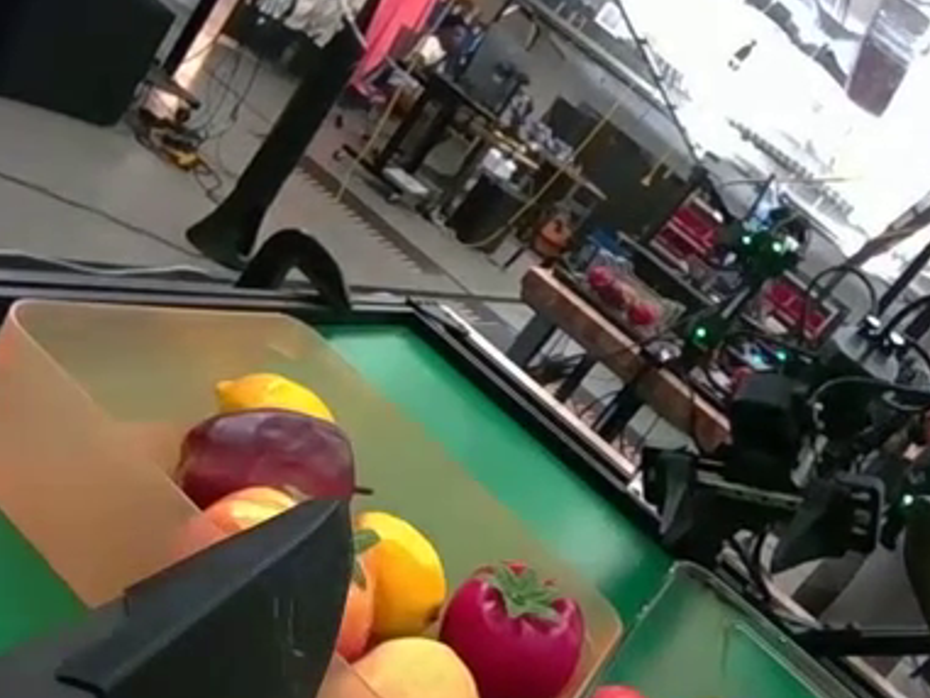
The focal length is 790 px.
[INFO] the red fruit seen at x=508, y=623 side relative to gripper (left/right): Left.
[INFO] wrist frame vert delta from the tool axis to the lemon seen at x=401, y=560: Down by 5.4 in.
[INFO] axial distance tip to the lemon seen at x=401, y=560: 8.5 in.
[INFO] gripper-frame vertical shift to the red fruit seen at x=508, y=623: Down by 6.2 in.
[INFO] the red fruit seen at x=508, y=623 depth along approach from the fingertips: 7.9 in.
